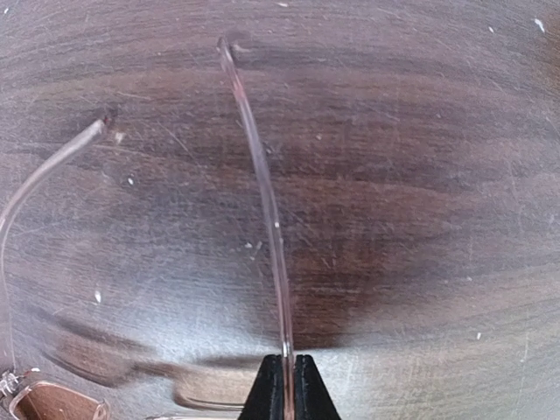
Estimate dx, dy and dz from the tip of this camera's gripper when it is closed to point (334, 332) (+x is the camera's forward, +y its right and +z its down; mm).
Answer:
(8, 17, -9)

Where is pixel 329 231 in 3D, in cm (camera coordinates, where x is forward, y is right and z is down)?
(9.6, 1.5, 0.8)

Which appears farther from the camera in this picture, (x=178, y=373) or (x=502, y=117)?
(x=178, y=373)

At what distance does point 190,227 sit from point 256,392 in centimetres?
5.8

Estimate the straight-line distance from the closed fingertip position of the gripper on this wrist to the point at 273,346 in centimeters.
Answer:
1.2

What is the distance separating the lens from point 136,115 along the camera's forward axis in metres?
0.096

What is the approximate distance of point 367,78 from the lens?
0.089m

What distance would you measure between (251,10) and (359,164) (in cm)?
6.6

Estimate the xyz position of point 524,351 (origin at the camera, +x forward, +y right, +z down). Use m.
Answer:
(0.096, 0.113, 0.067)

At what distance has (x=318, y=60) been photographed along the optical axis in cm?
9.0

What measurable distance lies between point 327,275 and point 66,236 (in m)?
0.110

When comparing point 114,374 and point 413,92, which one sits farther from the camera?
point 114,374

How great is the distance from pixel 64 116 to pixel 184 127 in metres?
0.060

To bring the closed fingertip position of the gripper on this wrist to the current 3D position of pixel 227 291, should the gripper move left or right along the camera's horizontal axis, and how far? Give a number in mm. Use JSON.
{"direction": "left", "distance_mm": 22}

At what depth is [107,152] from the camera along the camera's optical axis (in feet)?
0.323

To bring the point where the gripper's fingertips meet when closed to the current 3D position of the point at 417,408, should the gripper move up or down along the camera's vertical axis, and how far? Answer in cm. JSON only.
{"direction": "down", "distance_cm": 3.5}

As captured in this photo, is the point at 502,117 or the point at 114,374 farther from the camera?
the point at 114,374

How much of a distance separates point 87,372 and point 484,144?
20.4 cm

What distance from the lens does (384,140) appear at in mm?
91

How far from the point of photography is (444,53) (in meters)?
0.085

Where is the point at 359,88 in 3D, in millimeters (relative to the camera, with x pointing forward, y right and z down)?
(90, 24, -39)

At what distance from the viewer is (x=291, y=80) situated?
91 mm

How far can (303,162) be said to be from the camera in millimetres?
94

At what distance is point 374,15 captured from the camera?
0.282 feet
